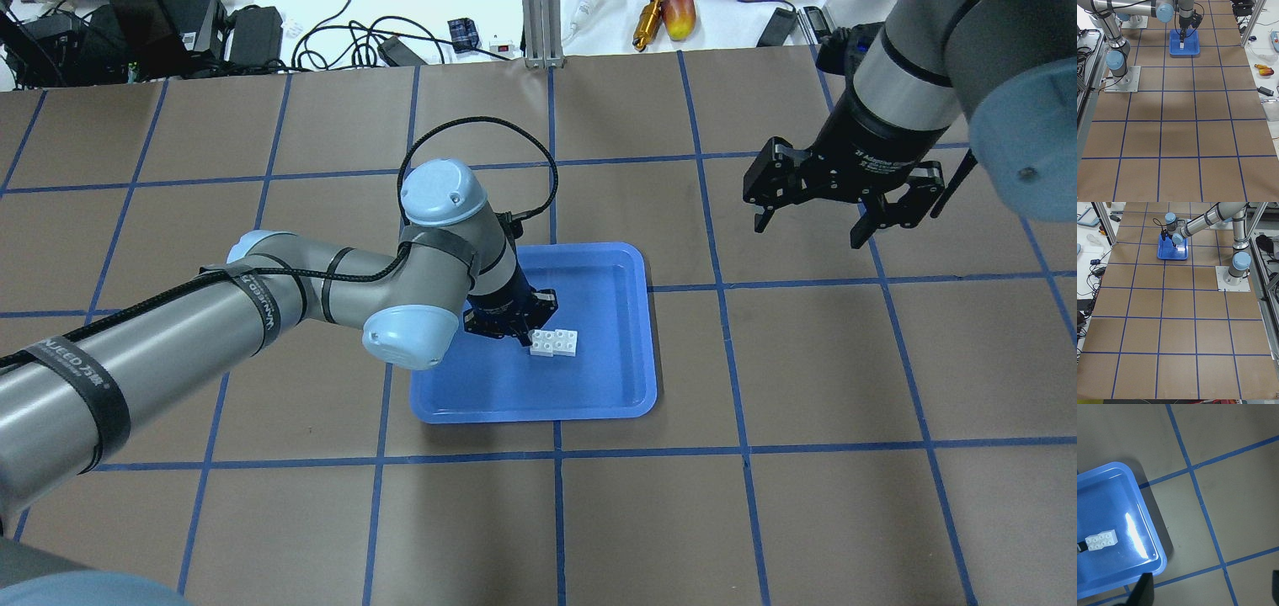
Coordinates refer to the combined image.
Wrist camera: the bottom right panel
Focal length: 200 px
To aim the arm at the tray seen at (1103, 509), jog it 22.8 centimeters to the left and 1.4 centimeters up.
Distance from the fingertips to the blocks seen at (1102, 541): 36.5 centimeters.
Along the camera's viewing axis, the tray seen at (1103, 509) is 45.2 centimeters out.
